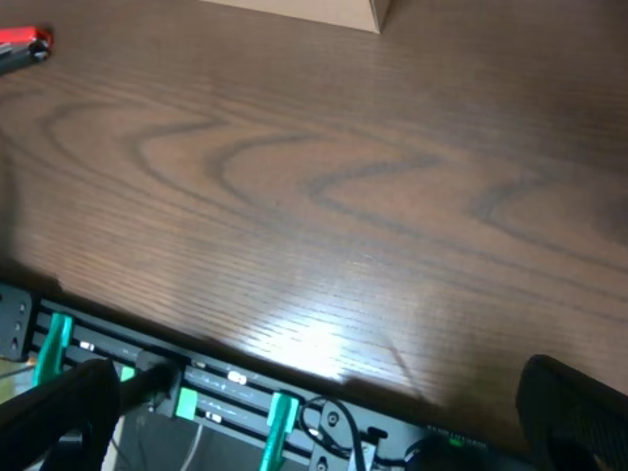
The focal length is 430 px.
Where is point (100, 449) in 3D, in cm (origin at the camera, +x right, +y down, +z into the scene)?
(-4.5, 4.5, 8.9)

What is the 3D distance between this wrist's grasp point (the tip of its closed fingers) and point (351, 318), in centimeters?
26.6

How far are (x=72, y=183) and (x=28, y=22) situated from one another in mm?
190

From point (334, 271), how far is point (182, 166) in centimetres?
17.6

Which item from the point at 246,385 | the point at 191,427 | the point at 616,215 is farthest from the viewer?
the point at 191,427

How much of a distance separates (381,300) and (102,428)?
0.918 feet

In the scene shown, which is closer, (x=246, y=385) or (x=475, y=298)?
(x=475, y=298)

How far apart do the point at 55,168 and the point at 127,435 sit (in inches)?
10.96

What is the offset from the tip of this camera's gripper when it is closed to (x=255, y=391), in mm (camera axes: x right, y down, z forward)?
(-49, 97, 262)

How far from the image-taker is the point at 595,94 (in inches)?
12.41

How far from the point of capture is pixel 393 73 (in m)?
0.354

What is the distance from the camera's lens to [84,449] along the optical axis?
0.278 feet

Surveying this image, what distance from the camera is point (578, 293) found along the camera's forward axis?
1.031ft

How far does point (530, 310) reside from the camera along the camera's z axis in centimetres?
32.2

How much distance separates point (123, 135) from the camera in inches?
16.51

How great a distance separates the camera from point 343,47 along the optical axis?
0.366 meters

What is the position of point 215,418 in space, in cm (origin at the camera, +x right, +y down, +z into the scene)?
(-8.5, 15.8, 36.7)

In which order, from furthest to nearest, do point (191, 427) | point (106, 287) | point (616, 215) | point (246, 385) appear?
1. point (106, 287)
2. point (191, 427)
3. point (246, 385)
4. point (616, 215)

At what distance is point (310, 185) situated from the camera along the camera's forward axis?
14.54 inches

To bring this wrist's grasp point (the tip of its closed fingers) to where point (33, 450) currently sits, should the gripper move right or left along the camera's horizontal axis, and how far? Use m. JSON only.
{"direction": "left", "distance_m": 0.046}

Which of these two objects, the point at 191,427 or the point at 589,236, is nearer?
the point at 589,236

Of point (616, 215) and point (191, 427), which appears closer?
point (616, 215)

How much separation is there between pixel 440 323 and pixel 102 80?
1.311 ft

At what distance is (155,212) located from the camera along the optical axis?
407 millimetres

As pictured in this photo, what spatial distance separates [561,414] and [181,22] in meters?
0.443

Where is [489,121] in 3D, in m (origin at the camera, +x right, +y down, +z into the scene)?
(0.139, -0.091, 0.334)

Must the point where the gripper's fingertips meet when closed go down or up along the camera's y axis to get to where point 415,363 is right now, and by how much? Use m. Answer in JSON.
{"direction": "down", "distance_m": 0.069}
